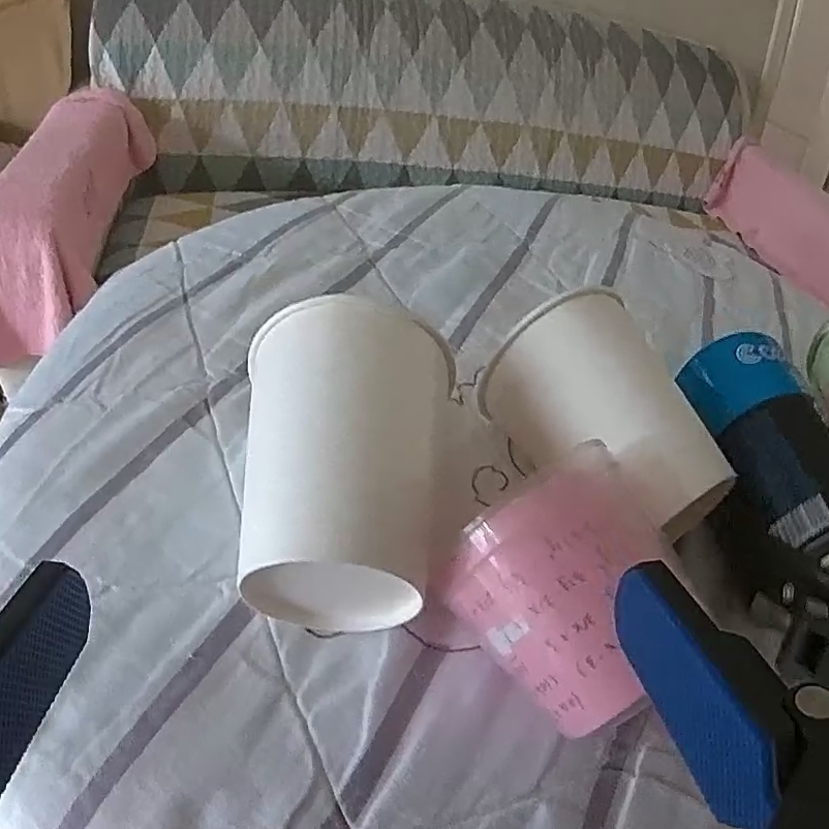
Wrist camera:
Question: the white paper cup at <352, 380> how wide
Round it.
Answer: approximately 2 inches

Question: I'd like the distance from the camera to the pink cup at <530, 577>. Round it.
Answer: approximately 6 inches

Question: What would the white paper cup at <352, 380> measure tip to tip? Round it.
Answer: approximately 4 inches

